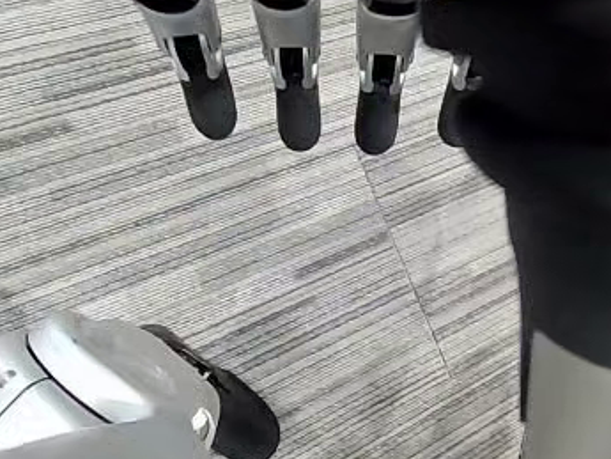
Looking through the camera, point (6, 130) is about 54.4 centimetres away.
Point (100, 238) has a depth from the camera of 54.8 centimetres.
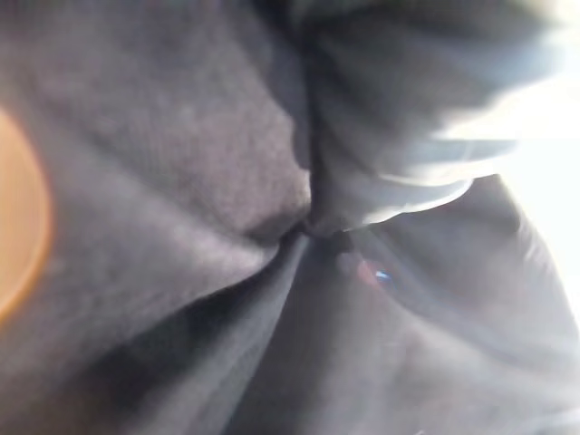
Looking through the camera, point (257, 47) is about 6.0 centimetres away.
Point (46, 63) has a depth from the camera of 4.4 centimetres.
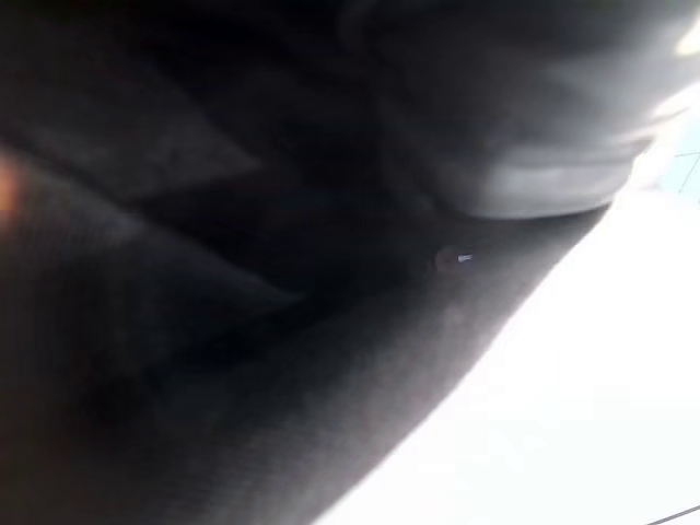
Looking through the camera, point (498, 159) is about 7.7 centimetres away.
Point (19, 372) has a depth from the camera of 7.1 centimetres.
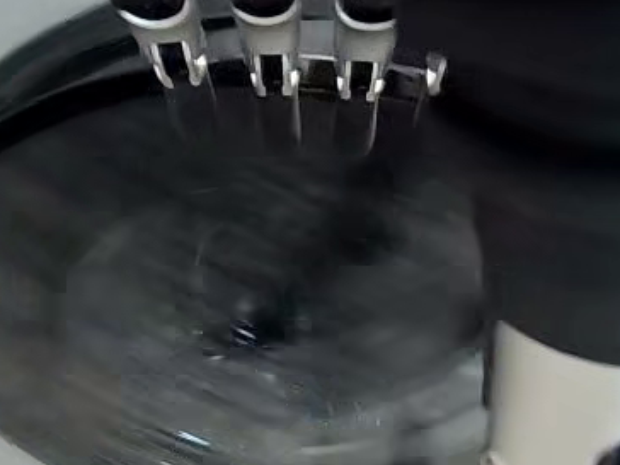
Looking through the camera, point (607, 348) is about 7.5 centimetres away.
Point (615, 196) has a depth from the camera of 5.9 centimetres.
